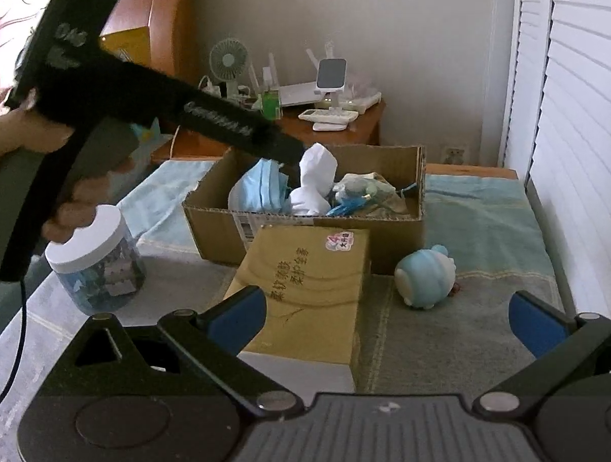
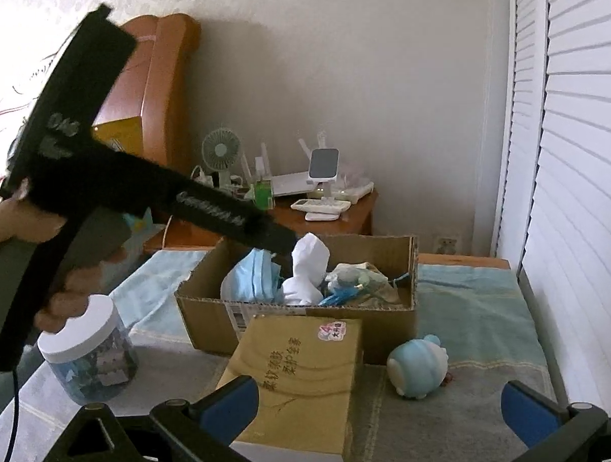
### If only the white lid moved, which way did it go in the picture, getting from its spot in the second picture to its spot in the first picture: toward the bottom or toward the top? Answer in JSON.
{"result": "toward the top"}

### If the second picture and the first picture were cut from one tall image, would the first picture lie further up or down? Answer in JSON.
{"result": "down"}

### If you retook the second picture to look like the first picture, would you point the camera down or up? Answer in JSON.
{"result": "down"}

